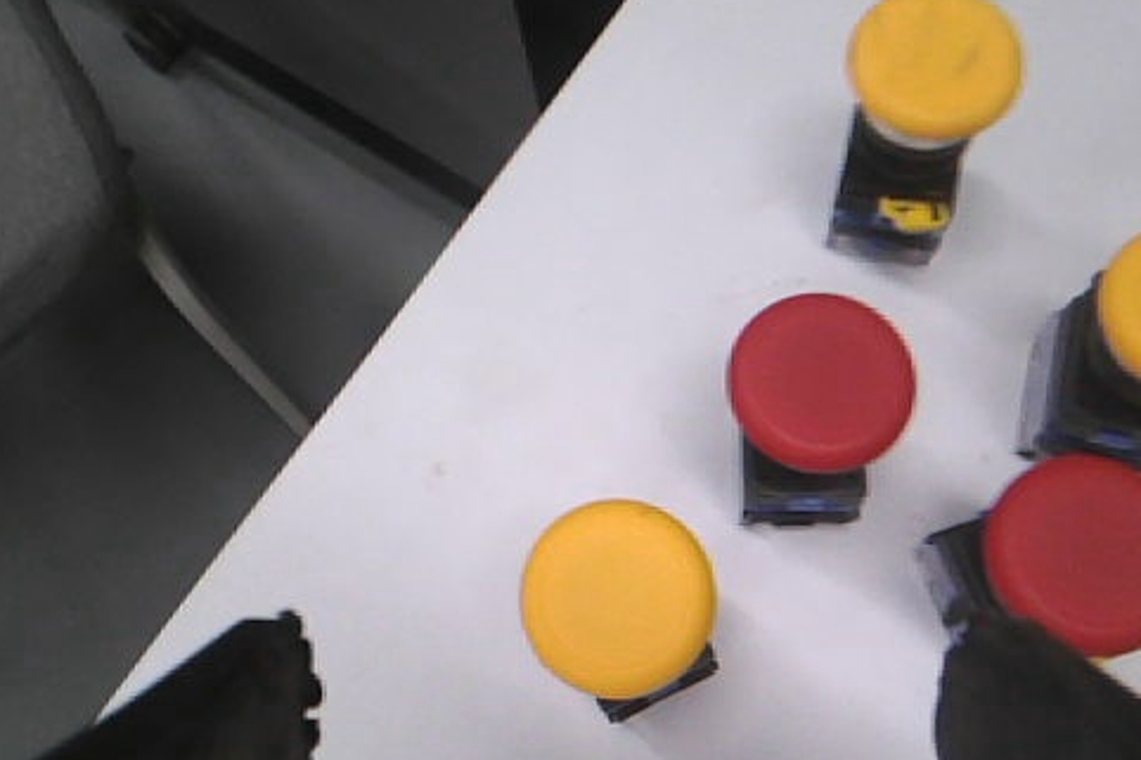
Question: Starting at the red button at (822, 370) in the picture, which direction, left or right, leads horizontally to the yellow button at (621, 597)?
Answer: left

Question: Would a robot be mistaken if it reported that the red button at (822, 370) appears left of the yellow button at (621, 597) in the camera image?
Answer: yes

